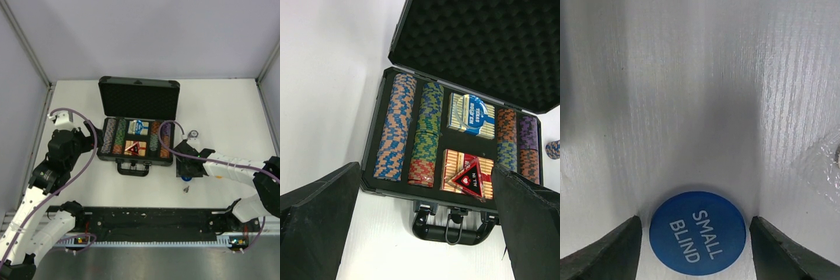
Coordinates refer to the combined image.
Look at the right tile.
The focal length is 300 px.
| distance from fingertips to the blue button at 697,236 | 0.007 meters |
